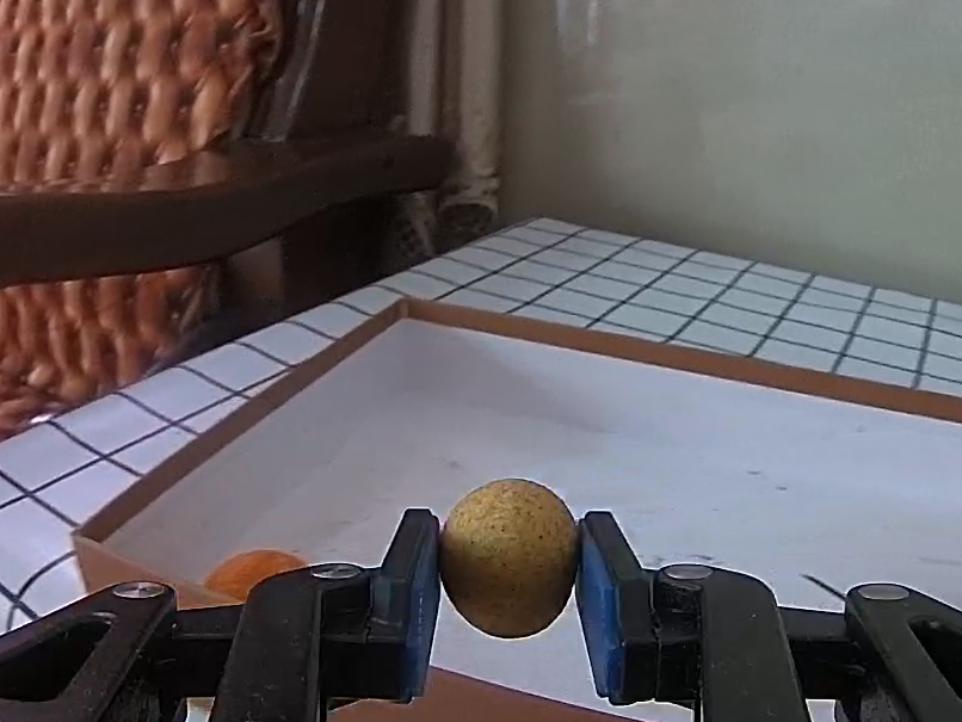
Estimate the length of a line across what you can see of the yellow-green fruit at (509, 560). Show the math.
Physical size ≈ 2.6 cm
Edges: (509, 480), (509, 636)
Size in pixels = 636 - 480 = 156 px
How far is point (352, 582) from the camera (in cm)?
10.7
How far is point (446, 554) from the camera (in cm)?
13.9
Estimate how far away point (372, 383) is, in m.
0.374
